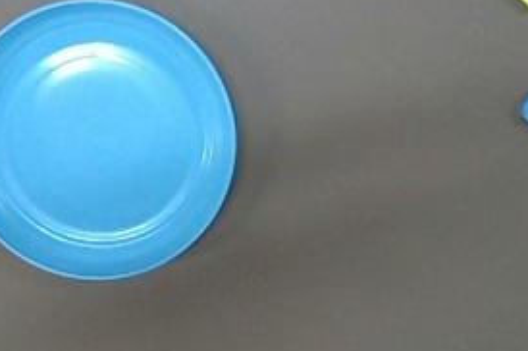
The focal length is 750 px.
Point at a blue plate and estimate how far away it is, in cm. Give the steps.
Location: (91, 116)
Edge pixels: (50, 5), (139, 272)
Span in pixels = sqrt((139 - 50)^2 + (272 - 5)^2) = 281 px
True span: about 19.7 cm
Distance = focal length * true span / span in pixels = 750 * 19.7 / 281 = 52.6 cm
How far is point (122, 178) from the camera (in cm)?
53.8
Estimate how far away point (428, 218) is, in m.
0.544
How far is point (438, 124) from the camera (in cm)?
53.4
